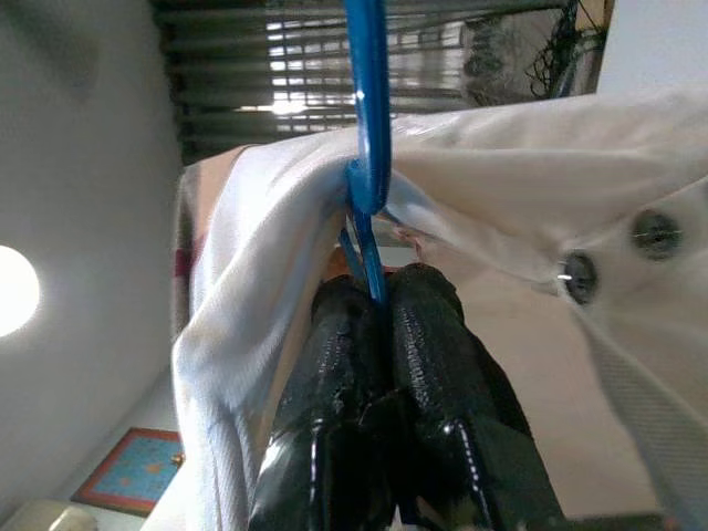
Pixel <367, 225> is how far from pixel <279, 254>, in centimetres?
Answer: 2.0 centimetres.
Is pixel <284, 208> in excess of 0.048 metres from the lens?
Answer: Yes.
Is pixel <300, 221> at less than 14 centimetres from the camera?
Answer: Yes.
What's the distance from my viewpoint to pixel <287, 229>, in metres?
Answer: 0.093 metres.
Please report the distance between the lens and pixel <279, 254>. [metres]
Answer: 0.093 metres.
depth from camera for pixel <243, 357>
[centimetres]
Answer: 9.0 centimetres.
